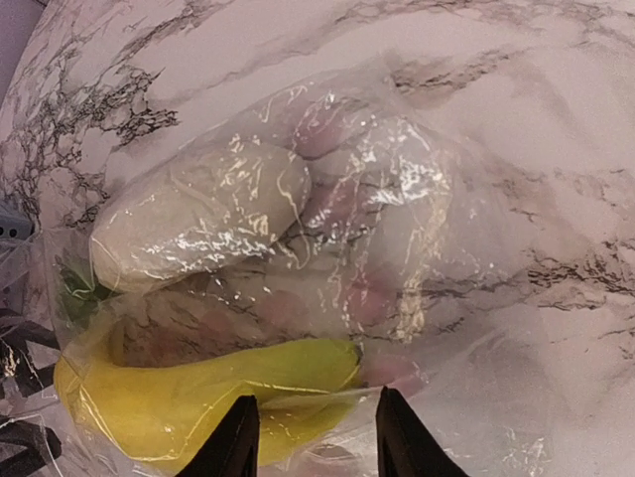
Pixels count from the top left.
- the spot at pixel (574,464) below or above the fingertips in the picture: Below.
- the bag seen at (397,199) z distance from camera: 142mm.
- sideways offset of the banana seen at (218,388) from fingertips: Left: 31mm.
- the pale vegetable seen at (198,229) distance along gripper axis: 59mm.
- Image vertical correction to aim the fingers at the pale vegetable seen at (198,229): Up.
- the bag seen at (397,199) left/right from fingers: Right: 35mm.
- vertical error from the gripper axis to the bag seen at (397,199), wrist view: Up: 38mm.
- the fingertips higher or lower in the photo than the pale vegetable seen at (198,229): Lower.
